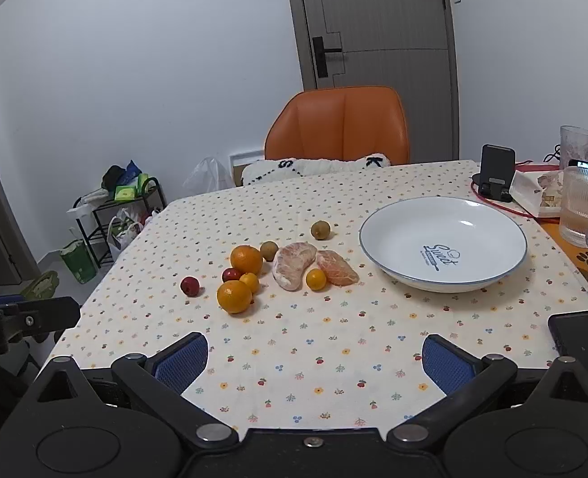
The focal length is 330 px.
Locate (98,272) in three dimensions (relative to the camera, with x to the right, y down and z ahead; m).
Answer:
(-1.383, 0.219, 2.081)

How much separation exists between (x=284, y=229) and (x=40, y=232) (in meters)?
2.79

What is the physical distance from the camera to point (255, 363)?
306 millimetres

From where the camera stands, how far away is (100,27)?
155.0 centimetres

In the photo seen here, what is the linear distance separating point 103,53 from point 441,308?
227.6 centimetres

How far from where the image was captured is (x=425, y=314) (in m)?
0.32

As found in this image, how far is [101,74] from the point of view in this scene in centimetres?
170.6

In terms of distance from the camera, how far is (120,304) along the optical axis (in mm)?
431

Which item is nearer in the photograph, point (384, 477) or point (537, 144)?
point (384, 477)

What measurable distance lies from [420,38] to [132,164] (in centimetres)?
187.9

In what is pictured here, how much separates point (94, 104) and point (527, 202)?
7.613ft

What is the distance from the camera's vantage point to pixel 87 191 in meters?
2.10

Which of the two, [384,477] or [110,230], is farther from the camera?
[110,230]

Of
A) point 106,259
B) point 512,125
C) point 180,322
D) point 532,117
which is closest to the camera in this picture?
point 180,322

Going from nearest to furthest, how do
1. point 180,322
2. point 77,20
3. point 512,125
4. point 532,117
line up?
point 180,322 < point 532,117 < point 512,125 < point 77,20

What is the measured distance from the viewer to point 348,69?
66.15 inches

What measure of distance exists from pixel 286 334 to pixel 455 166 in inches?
21.75

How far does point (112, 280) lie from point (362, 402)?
43.8 centimetres

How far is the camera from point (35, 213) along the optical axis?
7.216 ft

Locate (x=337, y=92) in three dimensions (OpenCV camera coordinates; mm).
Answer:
(137, -478, 1019)

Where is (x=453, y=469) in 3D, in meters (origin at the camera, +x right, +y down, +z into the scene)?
(0.026, 0.037, 0.041)

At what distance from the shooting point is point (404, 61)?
162.5 cm

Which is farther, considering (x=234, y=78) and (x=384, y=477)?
(x=234, y=78)
